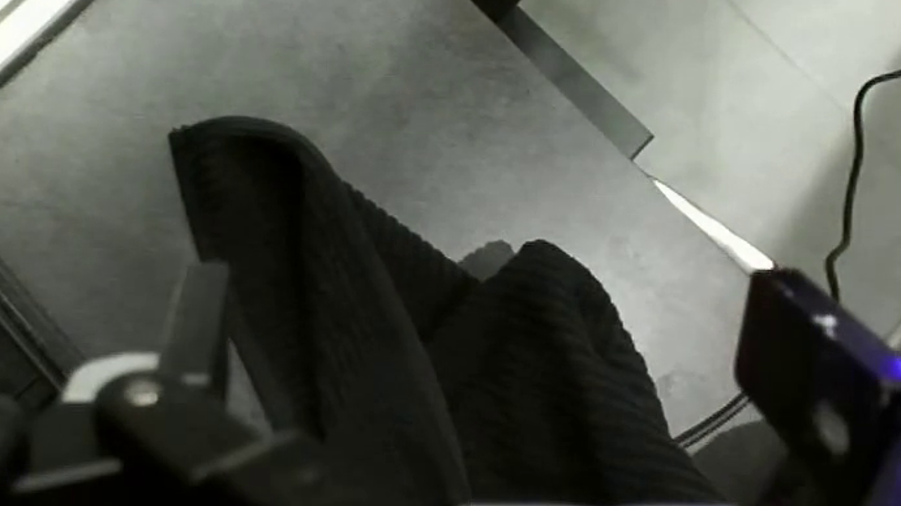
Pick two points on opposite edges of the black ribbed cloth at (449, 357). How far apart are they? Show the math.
True size ≈ 23.6 cm
Edge pixels: (196, 246), (693, 465)
Size in the image = sqrt((693 - 196)^2 + (465 - 246)^2) = 543 px
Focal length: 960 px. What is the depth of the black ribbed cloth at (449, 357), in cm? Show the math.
Depth = focal length * true size / size in the image = 960 * 23.6 / 543 = 41.7 cm
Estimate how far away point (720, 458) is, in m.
0.472
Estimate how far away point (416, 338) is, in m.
0.439
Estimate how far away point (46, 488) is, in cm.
11.0
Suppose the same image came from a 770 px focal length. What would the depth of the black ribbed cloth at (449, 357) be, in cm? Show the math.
Depth = focal length * true size / size in the image = 770 * 23.6 / 543 = 33.5 cm
